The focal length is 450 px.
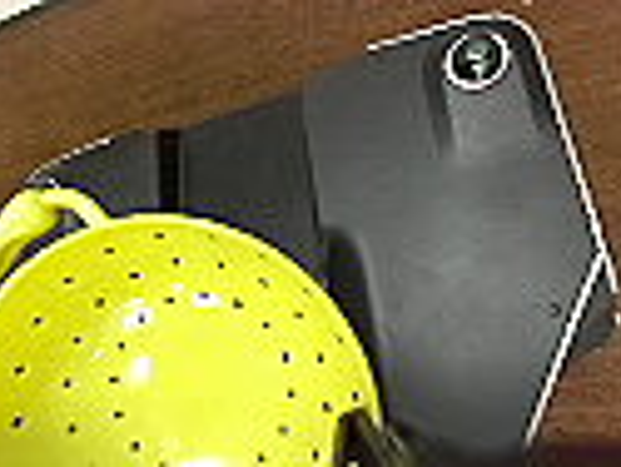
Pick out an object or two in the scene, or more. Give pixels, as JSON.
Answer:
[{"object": "loop handle", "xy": [7, 250]}]

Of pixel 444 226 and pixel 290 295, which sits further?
pixel 444 226

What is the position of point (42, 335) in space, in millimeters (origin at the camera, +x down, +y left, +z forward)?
(34, 89, 147)

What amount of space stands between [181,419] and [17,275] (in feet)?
0.242

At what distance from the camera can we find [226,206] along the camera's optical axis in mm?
536

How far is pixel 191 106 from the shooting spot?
72.9cm

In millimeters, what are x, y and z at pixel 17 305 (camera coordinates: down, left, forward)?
(23, 92, 140)

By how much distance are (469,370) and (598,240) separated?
14.6 centimetres

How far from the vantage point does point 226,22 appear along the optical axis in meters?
0.786

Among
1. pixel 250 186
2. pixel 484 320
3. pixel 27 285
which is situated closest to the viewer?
pixel 27 285

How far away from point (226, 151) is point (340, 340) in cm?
45.1

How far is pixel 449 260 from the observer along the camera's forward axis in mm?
399

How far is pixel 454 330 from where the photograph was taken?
385 millimetres

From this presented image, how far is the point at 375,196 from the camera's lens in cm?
43.3

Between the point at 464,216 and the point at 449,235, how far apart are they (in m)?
0.022

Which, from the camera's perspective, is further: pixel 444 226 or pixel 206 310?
pixel 444 226

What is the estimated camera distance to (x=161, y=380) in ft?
0.519

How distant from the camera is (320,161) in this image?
0.459 meters
